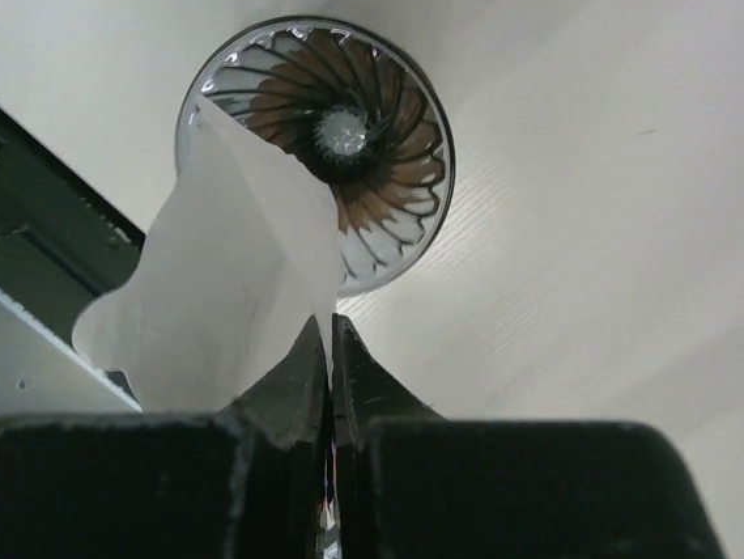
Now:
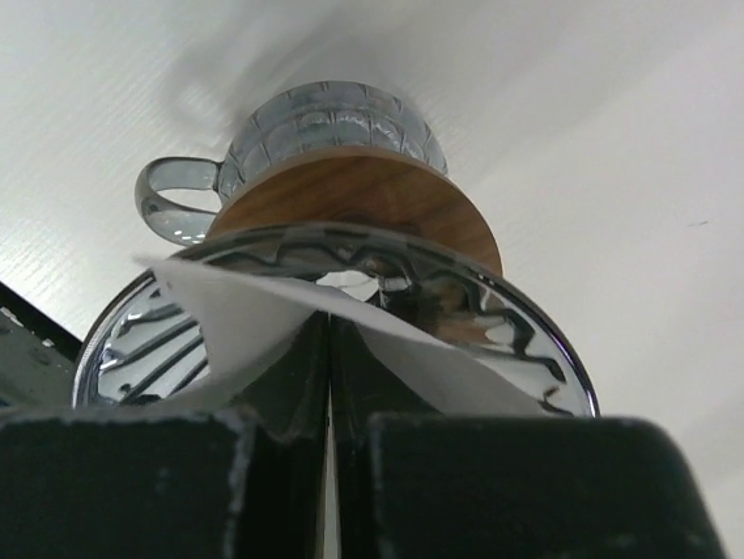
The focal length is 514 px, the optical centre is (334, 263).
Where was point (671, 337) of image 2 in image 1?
[652, 238]
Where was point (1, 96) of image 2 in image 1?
[121, 68]
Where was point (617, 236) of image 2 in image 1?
[583, 145]
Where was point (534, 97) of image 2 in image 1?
[493, 35]
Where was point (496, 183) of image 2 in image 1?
[473, 106]
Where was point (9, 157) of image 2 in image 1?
[125, 112]
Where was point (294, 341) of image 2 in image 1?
on the gripper
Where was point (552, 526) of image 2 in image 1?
on the gripper
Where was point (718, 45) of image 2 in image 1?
out of view
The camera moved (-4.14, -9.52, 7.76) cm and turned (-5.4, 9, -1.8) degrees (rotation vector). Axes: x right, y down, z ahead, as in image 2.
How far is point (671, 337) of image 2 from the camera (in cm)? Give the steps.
In image 1: (652, 238)
Lens distortion: small
Without the rotation = (652, 238) rotated by (5.4, -9, 1.8) degrees = (553, 201)
Disparity in y = 201 - 337 = -136 px
Pixels from centre = 201 - 263 = -62 px
Depth = (focal length * move down - pixels from centre * move ahead) / disparity = (514 * (-9.52) - (-62) * 7.76) / (-136) = (-4893.28 - (-481.12)) / (-136) = -4412.16 / (-136) = 32.4 cm
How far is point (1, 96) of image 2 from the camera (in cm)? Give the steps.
In image 1: (121, 68)
Lens distortion: small
Without the rotation = (121, 68) rotated by (5.4, -9, 1.8) degrees = (14, -18)
Disparity in y = -18 - 96 = -114 px
Pixels from centre = -18 - 263 = -281 px
Depth = (focal length * move down - pixels from centre * move ahead) / disparity = (514 * (-9.52) - (-281) * 7.76) / (-114) = (-4893.28 - (-2180.56)) / (-114) = -2712.72 / (-114) = 23.8 cm
